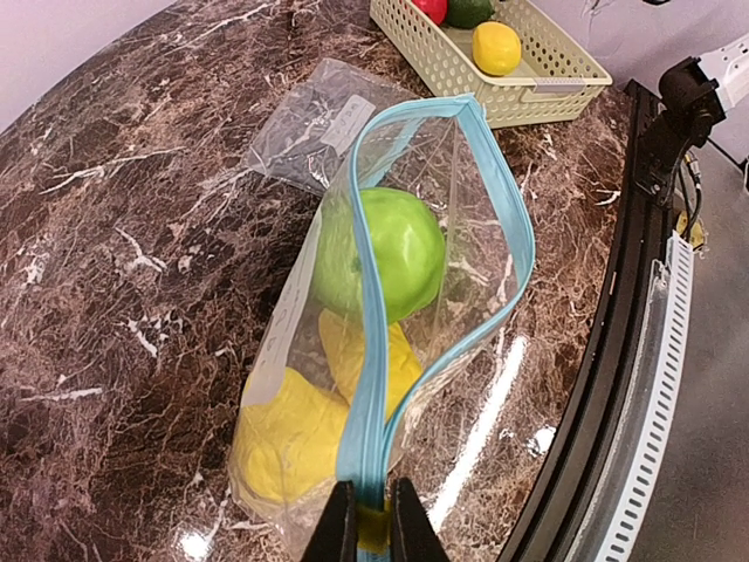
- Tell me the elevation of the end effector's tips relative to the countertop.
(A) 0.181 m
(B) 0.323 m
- A
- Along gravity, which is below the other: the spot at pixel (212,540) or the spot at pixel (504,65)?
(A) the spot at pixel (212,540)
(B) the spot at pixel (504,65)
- A
